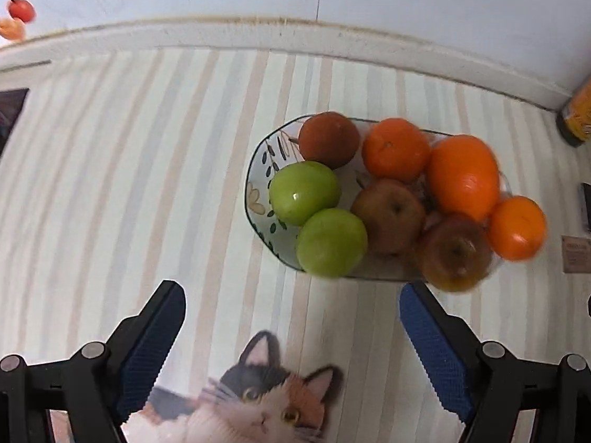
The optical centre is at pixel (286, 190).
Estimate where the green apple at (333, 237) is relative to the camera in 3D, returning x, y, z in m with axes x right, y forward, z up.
(0.030, 0.224, -0.030)
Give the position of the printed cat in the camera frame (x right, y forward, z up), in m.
(-0.026, 0.237, -0.192)
